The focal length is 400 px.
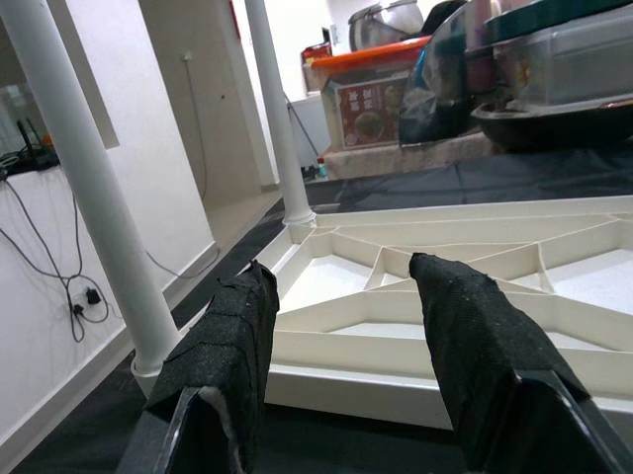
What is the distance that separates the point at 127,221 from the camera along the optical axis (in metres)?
0.282

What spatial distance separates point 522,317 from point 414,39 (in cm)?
115.0

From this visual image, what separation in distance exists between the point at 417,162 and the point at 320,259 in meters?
0.735

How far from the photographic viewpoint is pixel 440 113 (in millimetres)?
1108

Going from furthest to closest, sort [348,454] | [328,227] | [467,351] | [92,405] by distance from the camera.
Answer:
[328,227], [92,405], [348,454], [467,351]

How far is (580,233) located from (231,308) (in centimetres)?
38.3

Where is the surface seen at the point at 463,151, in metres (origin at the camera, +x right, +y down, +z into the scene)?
(0.389, -0.231, 1.097)

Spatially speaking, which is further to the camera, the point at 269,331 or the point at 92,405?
the point at 92,405

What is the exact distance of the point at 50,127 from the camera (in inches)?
10.29

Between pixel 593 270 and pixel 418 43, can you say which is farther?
pixel 418 43

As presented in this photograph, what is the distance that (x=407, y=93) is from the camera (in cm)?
110.2

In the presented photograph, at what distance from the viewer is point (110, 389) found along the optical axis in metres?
0.352

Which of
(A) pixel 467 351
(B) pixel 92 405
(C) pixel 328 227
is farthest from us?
(C) pixel 328 227

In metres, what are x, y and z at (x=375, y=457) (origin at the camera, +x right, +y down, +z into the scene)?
(0.031, 0.126, 0.228)

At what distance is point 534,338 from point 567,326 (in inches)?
9.87

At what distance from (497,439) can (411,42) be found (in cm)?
116.7

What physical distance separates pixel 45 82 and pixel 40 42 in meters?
0.023

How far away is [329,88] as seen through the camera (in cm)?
117.0

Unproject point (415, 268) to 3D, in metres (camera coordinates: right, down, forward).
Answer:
(0.025, 0.008, 0.106)

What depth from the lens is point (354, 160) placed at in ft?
3.909

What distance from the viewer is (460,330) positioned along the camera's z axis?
0.078 metres

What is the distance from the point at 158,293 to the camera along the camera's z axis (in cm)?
30.0
